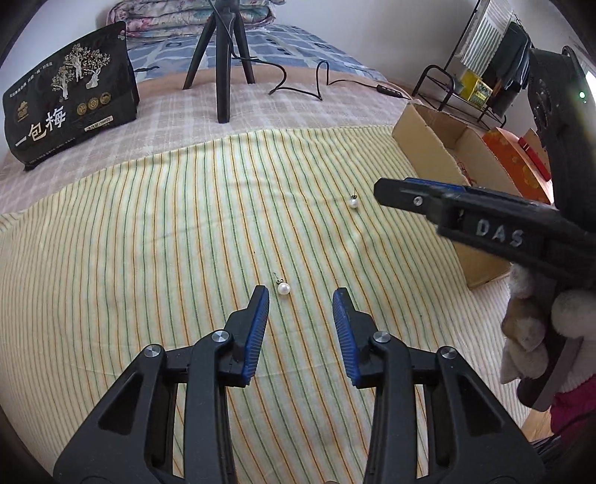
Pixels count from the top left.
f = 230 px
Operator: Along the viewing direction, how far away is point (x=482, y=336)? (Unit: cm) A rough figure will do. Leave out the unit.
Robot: 16
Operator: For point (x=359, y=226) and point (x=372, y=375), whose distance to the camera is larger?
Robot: point (x=359, y=226)
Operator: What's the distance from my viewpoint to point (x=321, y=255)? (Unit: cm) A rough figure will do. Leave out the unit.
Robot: 17
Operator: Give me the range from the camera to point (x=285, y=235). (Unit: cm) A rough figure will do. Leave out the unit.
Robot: 18
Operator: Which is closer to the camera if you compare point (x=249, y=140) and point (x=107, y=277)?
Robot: point (x=107, y=277)
